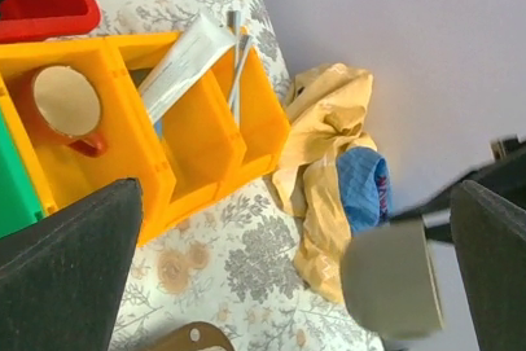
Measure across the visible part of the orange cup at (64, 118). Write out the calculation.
Actual span ~ 7.9 cm
Opposite edges: (41, 67), (81, 153)
Span in pixels = sqrt((81 - 41)**2 + (153 - 67)**2) = 95 px
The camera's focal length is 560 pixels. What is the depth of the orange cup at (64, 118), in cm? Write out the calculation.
Distance from the camera = focal length * actual span / span in pixels = 560 * 7.9 / 95 = 46.6 cm
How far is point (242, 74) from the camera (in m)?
0.683
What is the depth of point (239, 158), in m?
0.585
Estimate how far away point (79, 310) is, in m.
0.109
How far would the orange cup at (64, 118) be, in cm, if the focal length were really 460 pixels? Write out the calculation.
Distance from the camera = focal length * actual span / span in pixels = 460 * 7.9 / 95 = 38.3 cm
